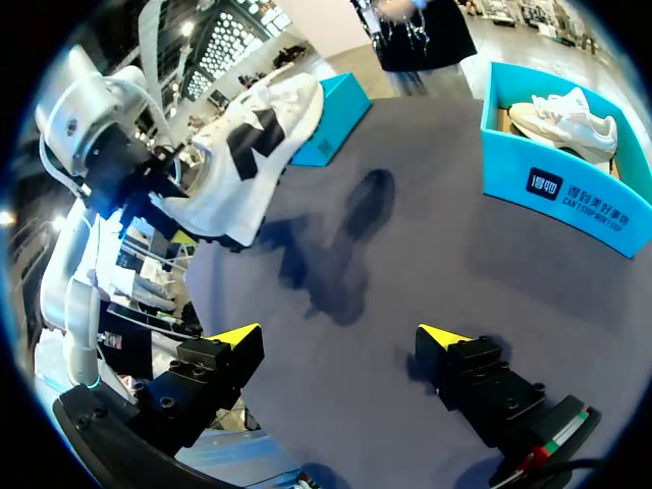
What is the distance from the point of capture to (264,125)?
212 mm

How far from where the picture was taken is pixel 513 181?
0.234 meters

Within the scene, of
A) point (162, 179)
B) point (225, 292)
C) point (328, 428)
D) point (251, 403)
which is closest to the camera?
point (162, 179)

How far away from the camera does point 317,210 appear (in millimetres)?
505

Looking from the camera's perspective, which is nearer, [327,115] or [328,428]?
[328,428]

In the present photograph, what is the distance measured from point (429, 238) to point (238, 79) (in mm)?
7267

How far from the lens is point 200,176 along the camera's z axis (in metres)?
0.186

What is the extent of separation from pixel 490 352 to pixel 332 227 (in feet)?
1.358

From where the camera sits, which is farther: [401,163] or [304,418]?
[401,163]

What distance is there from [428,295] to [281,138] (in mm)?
301

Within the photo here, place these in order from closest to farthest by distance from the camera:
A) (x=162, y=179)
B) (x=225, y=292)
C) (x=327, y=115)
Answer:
(x=162, y=179) < (x=327, y=115) < (x=225, y=292)

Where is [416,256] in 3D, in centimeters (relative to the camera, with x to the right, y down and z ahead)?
(12.5, 0.9, 33.9)

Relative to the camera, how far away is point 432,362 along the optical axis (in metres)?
0.084

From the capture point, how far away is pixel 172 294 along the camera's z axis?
10.220 feet

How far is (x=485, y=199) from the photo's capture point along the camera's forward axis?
0.306 meters

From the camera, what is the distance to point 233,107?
0.653 ft

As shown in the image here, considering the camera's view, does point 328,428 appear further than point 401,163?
No

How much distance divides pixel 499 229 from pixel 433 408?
29.3 centimetres

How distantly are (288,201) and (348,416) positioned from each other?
21.28 inches

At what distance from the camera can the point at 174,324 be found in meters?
2.337

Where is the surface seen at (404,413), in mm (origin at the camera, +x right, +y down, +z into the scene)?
(97, 244, 244)

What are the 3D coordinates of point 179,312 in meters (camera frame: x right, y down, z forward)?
(-2.631, 1.010, 2.682)

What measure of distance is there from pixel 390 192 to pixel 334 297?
0.237m
